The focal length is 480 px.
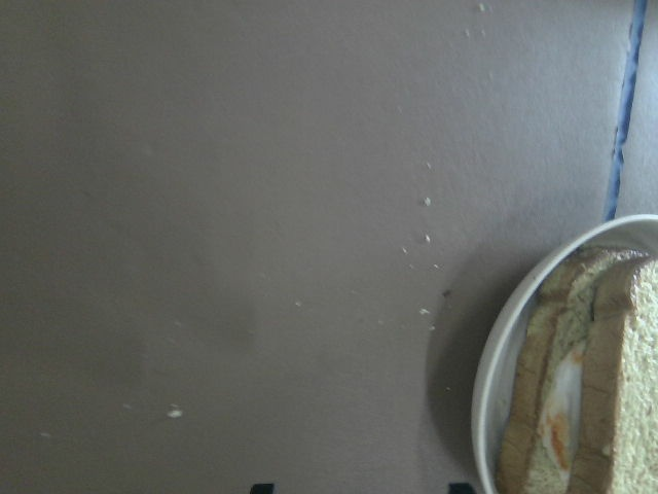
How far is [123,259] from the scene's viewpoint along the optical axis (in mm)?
200

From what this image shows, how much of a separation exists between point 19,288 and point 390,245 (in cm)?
16.5

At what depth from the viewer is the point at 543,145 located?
280mm

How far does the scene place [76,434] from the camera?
20.0 cm

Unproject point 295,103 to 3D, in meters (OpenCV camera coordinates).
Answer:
(-0.016, -0.068, 0.221)

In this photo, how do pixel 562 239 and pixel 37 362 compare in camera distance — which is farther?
pixel 562 239

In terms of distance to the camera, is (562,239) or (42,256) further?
(562,239)

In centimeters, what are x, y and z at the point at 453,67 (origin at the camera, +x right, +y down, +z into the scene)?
(6.5, -9.6, 25.2)

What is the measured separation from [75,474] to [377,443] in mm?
145

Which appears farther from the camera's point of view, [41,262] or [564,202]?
[564,202]

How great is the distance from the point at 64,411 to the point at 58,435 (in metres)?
0.01

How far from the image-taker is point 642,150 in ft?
1.02

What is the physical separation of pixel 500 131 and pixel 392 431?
6.93 inches

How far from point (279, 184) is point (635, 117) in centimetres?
24.3

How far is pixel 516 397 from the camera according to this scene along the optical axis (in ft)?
0.91

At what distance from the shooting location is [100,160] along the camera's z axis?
0.19m

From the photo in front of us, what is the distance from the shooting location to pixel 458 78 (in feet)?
0.83

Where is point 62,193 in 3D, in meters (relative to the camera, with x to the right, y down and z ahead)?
(-0.106, -0.022, 0.189)

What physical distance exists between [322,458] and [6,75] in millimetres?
219

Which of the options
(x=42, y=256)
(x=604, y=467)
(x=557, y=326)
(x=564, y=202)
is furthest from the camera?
(x=564, y=202)

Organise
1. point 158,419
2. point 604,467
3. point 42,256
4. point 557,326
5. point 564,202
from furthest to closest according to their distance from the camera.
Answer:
point 564,202 > point 557,326 > point 604,467 > point 158,419 > point 42,256

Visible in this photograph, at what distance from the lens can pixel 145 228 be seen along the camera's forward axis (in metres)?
0.20

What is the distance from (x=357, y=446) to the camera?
0.828ft
